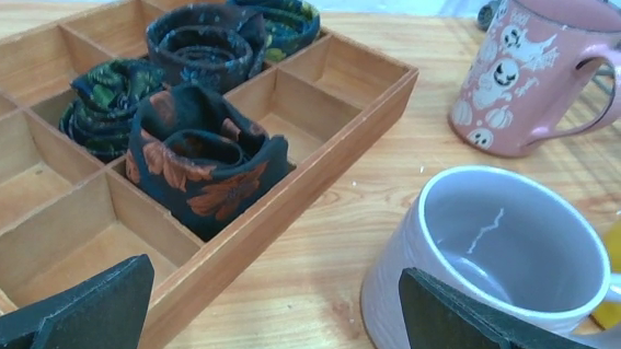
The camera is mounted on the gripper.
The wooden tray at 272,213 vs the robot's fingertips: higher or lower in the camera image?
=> Higher.
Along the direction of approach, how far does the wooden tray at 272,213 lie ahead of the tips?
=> Around 86 millimetres.
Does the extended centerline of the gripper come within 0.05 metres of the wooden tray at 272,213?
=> No.
